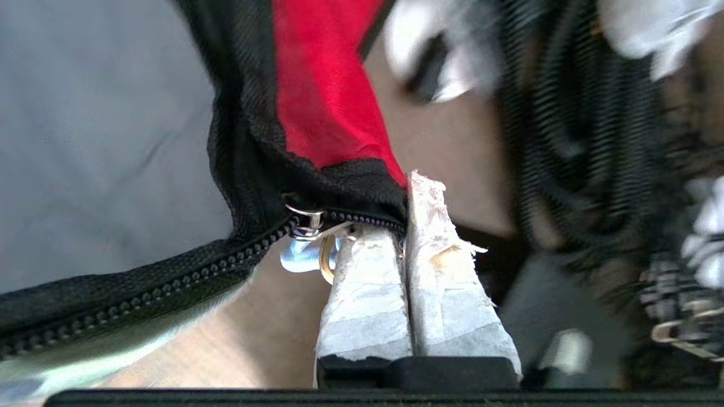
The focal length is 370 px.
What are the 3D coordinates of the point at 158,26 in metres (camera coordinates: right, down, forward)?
(-0.143, -0.123, 0.248)

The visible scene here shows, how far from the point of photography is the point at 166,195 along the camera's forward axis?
0.896 feet

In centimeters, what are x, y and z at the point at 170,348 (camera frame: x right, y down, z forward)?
(-17.7, 13.1, 32.8)

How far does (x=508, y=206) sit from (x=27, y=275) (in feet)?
1.464

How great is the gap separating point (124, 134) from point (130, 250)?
8.7 cm

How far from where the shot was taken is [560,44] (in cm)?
35.3

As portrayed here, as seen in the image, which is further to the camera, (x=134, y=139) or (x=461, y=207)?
(x=461, y=207)

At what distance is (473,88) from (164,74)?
282 millimetres

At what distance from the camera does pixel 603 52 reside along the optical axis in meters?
0.355

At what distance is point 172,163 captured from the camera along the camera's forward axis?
26.9 cm

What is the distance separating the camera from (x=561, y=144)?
394 mm

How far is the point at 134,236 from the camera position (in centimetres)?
27.3

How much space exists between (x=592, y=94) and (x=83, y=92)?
44.9 centimetres

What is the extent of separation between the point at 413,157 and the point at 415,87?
0.072m

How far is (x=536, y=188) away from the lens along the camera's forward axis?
419mm

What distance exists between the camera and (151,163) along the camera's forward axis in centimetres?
26.8

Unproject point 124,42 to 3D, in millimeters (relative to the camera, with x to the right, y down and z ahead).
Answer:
(-166, -112, 247)

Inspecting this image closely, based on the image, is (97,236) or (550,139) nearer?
(97,236)

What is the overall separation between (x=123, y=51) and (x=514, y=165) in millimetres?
371

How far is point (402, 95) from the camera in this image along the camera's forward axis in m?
0.342
